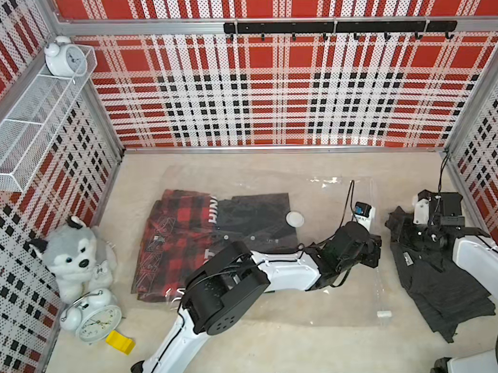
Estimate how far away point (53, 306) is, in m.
0.909
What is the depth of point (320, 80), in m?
1.084
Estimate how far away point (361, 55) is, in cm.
101.9
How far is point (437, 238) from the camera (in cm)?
67.9
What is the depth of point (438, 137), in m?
1.244
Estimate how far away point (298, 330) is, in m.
0.847
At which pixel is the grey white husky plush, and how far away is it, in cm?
(80, 261), 78.4 cm
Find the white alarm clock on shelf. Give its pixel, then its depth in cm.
(63, 57), 81.0 cm
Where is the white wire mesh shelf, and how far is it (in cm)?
(7, 162), 69.3 cm
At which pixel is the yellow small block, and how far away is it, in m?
(126, 344), 0.808 m
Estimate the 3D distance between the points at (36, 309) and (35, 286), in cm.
5.5
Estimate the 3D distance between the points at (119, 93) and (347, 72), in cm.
70.9
